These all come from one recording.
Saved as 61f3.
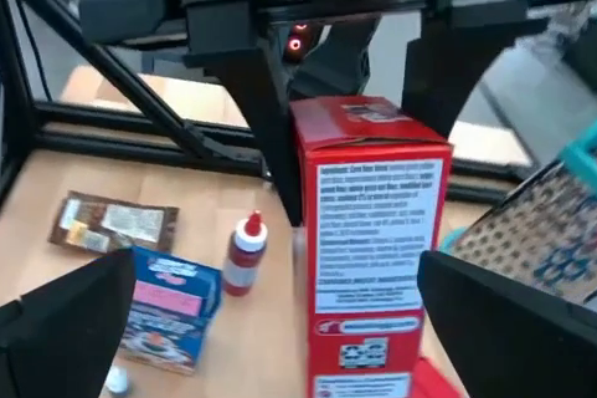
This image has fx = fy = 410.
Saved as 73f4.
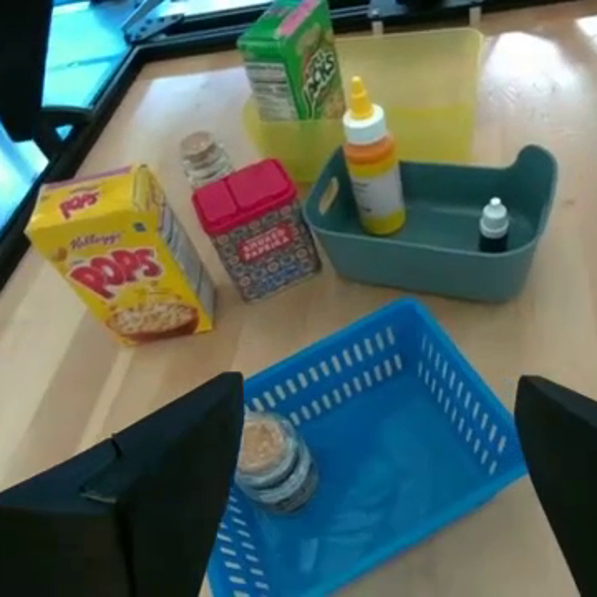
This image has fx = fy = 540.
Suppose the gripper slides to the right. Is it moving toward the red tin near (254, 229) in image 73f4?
no

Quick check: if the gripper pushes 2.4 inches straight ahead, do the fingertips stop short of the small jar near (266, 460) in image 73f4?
yes

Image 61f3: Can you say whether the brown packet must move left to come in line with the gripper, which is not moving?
no

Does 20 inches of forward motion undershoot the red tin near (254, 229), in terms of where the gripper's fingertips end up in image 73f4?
no

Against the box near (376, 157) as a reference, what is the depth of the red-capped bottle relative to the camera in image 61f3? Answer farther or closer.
farther

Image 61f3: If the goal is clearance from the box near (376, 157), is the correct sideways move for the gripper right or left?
left

